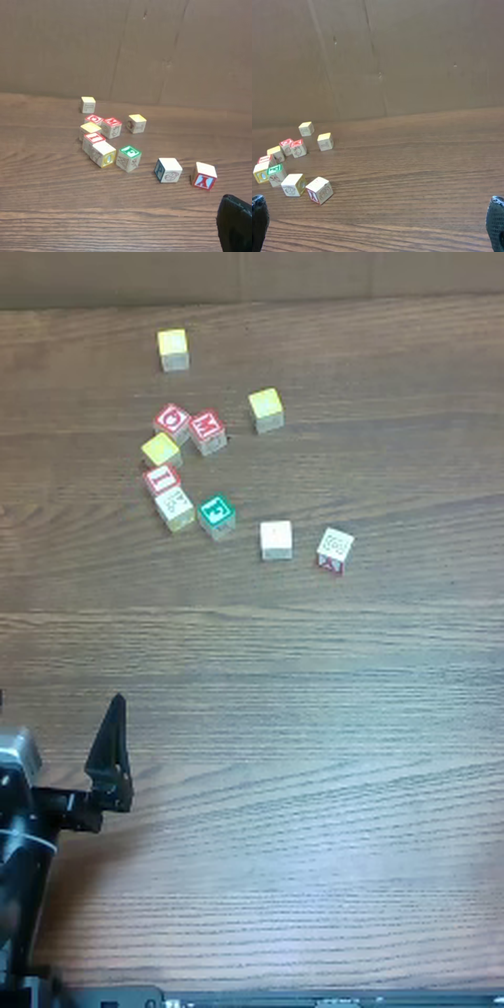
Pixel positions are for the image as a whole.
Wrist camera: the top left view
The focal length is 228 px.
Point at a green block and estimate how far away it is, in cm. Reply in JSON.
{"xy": [129, 157], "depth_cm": 37.2}
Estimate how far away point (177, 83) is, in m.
0.645
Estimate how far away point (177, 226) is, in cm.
29.9
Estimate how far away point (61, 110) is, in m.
0.550
